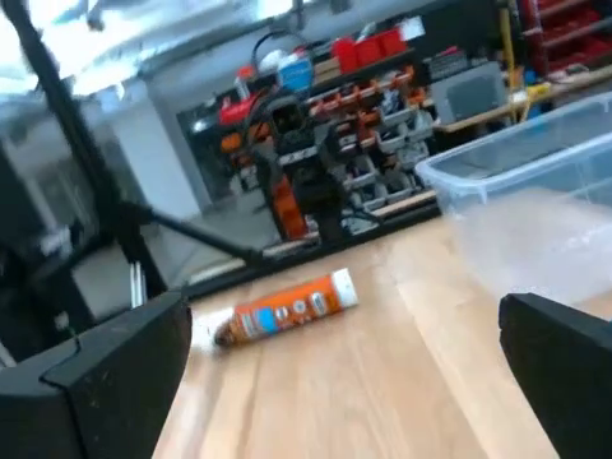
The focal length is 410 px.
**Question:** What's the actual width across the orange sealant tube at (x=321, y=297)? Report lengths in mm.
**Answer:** Approx. 50 mm

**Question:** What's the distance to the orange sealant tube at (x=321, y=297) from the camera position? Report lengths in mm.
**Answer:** Approx. 534 mm

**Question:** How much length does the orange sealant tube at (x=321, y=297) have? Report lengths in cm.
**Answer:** Approx. 19.1 cm

